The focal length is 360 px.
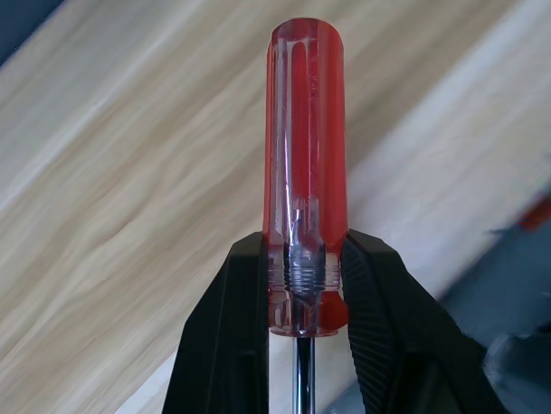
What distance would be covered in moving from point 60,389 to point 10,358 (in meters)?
0.04

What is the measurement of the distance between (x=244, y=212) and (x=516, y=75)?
0.398 feet

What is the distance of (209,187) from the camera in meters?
0.17

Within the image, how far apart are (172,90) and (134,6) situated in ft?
0.24

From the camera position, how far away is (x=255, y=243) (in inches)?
3.71

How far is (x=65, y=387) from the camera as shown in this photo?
16.7 centimetres

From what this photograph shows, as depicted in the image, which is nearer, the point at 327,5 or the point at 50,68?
the point at 327,5

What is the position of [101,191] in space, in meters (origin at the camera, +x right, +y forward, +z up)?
(-0.094, 0.192, 0.008)

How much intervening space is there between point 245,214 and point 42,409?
0.14 meters

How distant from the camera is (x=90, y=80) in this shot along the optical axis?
21.7cm

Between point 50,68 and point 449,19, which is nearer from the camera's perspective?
point 449,19

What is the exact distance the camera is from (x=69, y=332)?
17.5 centimetres

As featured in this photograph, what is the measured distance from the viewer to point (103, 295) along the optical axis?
0.17 meters

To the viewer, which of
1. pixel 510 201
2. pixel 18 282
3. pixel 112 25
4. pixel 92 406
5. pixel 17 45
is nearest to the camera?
pixel 510 201

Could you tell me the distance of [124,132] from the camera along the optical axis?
19.7cm

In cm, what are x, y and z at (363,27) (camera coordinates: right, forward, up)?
(4.0, 16.1, 8.1)

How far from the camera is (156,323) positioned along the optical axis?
0.526 feet
